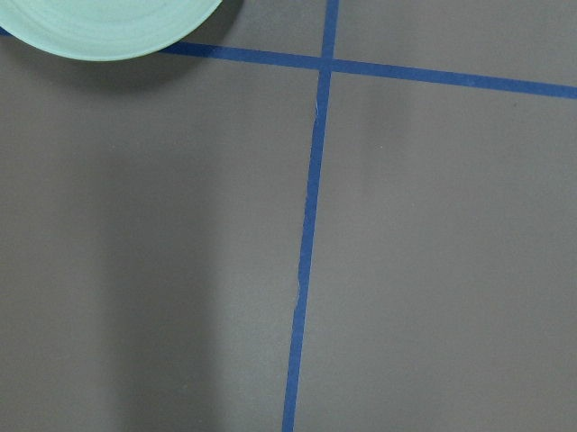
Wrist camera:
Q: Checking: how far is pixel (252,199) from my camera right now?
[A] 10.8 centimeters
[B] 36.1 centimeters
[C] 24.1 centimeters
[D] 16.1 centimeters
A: [B] 36.1 centimeters
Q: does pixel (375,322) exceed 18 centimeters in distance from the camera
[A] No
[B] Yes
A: [B] Yes
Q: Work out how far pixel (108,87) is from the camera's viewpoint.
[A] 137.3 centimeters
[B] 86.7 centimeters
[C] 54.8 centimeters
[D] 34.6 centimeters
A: [D] 34.6 centimeters
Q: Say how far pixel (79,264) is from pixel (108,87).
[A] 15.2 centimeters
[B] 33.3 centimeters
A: [A] 15.2 centimeters
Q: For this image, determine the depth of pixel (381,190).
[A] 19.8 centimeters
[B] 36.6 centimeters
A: [B] 36.6 centimeters
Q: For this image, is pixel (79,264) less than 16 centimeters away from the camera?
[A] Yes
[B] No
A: [B] No
